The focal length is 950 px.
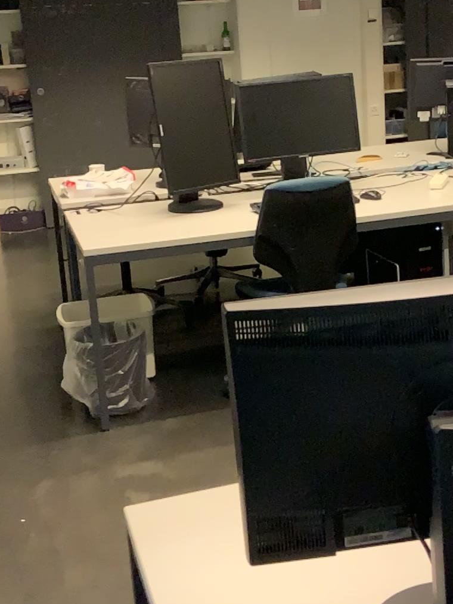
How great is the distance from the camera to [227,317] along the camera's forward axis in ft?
3.84

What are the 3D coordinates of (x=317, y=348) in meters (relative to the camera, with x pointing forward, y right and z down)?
(1.16, 0.11, 0.06)

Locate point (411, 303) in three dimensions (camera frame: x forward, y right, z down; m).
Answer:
(1.16, 0.23, 0.00)

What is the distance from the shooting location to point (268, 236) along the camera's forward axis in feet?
11.6

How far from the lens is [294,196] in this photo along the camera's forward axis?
11.7ft

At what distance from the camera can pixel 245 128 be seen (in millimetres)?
4545

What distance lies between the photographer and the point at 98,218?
13.2ft

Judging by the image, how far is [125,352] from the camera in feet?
12.3

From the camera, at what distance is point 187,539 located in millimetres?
1547

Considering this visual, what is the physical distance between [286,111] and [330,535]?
10.7 ft

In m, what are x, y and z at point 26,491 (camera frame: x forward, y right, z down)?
(3.31, -0.67, 0.63)

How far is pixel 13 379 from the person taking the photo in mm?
4314

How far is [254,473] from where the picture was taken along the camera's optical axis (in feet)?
3.98
